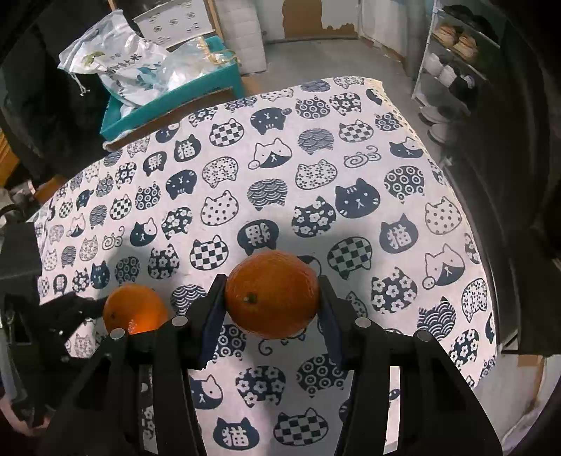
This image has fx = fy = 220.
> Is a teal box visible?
Yes
